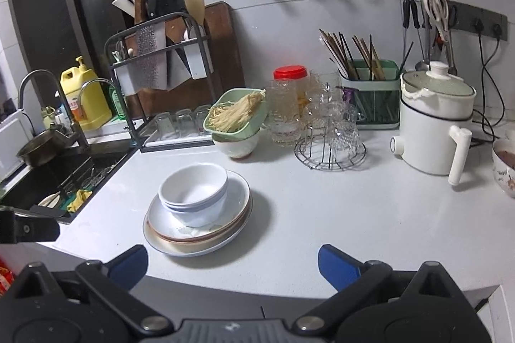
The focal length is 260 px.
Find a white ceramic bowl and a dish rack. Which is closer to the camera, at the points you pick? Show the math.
White ceramic bowl: at (240, 149), depth: about 58.7 cm
Dish rack: at (135, 131), depth: about 75.1 cm
Comparison: 58.7 < 75.1
Closer: white ceramic bowl
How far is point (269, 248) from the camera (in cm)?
39.6
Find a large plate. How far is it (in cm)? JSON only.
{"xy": [162, 221], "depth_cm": 45.9}
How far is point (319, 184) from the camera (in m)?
0.495
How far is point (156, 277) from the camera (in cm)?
38.7
